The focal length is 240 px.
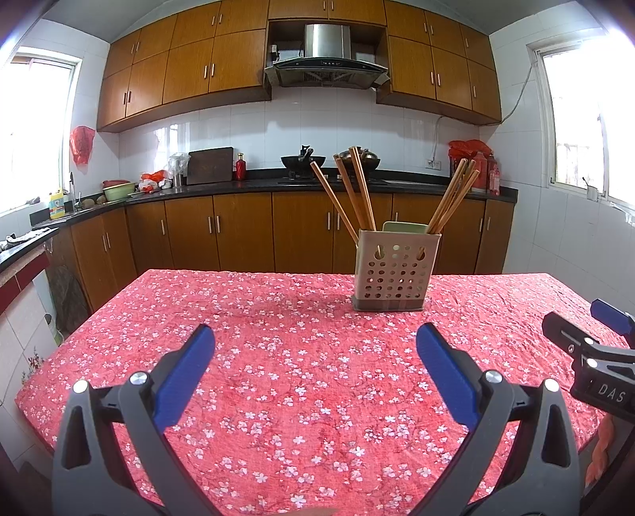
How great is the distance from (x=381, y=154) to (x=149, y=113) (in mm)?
1998

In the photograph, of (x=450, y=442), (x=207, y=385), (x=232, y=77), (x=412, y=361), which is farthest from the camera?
(x=232, y=77)

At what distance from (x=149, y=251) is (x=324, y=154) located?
1548 mm

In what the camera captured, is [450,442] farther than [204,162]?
No

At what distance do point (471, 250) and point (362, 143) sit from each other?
48.01 inches

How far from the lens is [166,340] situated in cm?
29.8

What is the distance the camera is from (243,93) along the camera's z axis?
55.95 inches

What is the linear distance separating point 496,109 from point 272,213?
2.09 meters

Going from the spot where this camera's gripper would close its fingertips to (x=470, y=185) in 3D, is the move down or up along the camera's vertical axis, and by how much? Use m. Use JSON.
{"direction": "up", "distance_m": 0.141}

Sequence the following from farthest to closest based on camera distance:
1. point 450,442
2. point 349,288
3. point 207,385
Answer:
point 349,288 → point 207,385 → point 450,442

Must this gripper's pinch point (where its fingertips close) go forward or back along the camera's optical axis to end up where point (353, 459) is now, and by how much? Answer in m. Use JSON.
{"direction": "forward", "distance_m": 0.030}

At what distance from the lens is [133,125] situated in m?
1.52

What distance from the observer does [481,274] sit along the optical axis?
1.68 metres

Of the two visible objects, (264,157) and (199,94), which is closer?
(199,94)

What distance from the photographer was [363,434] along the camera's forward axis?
0.616 ft

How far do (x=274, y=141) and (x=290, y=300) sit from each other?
1.73 metres

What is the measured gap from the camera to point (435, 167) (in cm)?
190.4

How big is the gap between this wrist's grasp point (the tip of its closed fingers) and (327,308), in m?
0.28

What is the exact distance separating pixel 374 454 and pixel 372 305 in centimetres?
25.6

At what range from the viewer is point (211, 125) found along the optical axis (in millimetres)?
1705

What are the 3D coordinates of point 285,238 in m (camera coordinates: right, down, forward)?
(-0.188, -0.129, 1.502)

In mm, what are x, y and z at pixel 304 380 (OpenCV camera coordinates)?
(-14, 140, 259)

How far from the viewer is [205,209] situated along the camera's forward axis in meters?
1.40

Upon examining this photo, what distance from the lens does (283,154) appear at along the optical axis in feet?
6.01

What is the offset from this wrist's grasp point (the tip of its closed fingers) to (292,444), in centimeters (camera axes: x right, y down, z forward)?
(-2.2, 13.7, 4.6)

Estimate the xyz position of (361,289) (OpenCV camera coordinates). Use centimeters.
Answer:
(7.3, 4.9, 38.8)

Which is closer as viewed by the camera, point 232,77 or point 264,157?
point 232,77
